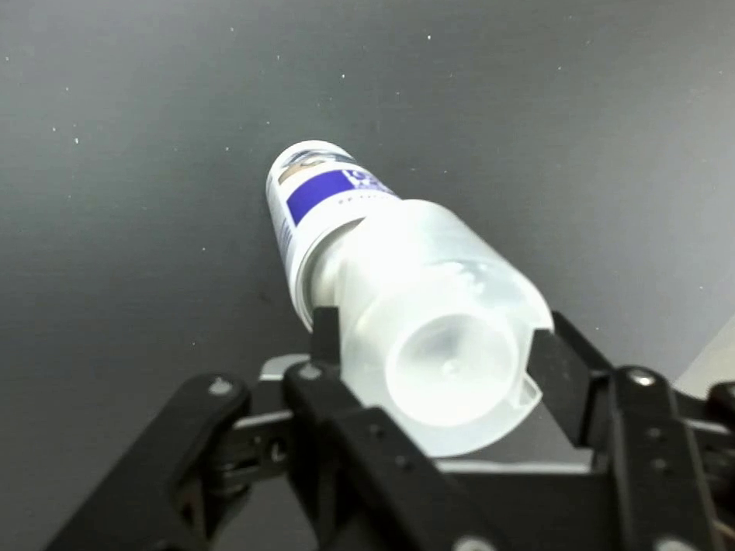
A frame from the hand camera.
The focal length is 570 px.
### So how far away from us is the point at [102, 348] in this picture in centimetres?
36.8

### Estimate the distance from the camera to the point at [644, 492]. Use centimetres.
8.3

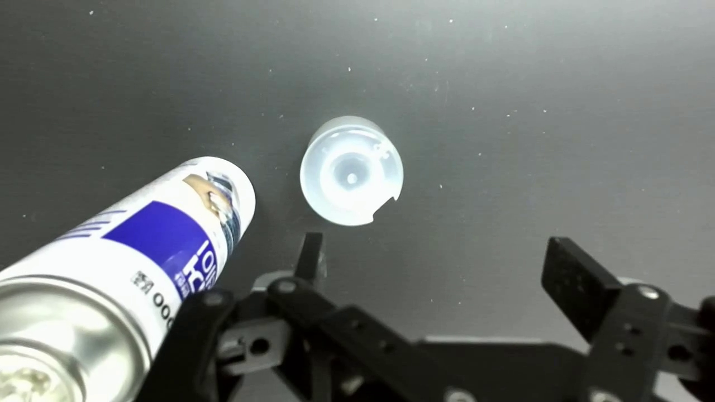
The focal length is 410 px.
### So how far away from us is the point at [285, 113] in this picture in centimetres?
27.1

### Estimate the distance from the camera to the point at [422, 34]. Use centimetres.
25.9

